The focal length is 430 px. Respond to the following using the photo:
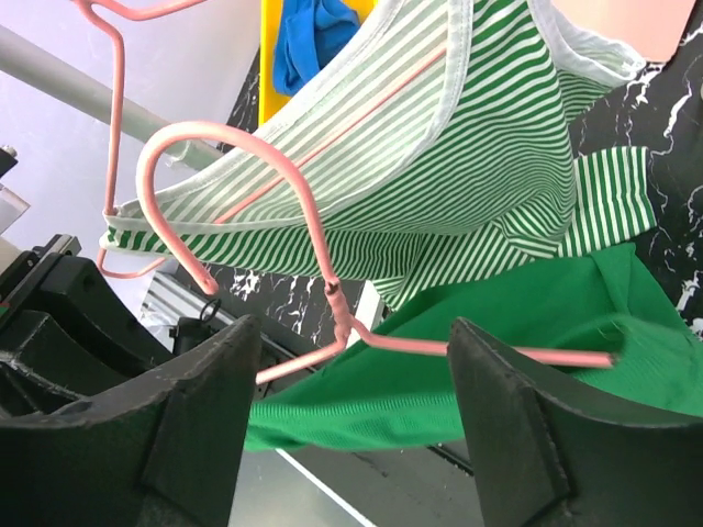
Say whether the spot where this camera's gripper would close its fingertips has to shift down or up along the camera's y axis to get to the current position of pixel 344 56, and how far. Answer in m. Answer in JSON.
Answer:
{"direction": "up", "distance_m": 0.125}

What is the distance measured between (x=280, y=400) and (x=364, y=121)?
0.163 m

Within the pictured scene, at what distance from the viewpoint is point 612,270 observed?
0.425 metres

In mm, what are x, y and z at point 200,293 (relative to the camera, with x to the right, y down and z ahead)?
(-297, 49, 822)

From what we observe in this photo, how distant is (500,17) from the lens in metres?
0.204

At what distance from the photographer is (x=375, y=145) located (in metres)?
0.271

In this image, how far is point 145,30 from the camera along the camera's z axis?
0.737m

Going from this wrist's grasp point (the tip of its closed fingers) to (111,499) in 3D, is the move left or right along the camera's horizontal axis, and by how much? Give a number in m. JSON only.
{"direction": "left", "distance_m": 0.034}

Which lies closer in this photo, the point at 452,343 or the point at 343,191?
the point at 452,343

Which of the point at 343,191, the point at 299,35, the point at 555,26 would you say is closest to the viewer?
the point at 555,26

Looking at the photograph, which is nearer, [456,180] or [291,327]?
[456,180]

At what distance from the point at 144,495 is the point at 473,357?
0.081m

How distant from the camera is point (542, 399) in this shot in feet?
0.258

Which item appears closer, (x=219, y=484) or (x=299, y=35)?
(x=219, y=484)

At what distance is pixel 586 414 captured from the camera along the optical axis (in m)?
0.066

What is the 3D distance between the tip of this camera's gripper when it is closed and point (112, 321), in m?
0.118

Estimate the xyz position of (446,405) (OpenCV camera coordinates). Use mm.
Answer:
(44, 67, 211)

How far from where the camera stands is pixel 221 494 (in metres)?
0.107

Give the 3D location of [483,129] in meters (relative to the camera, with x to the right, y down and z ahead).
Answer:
(0.084, -0.091, 0.280)

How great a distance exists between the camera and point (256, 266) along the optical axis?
0.357m

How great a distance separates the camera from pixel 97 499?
0.060 meters

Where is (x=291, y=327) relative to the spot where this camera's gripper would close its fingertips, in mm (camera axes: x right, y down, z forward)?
(-98, 74, 524)

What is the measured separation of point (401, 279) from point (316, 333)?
17.0 cm

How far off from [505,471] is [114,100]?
0.692ft

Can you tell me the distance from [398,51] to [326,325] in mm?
469

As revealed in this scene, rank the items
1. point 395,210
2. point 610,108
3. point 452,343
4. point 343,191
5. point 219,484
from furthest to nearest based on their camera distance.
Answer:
point 610,108, point 395,210, point 343,191, point 452,343, point 219,484

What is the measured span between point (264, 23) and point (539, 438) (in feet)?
2.834
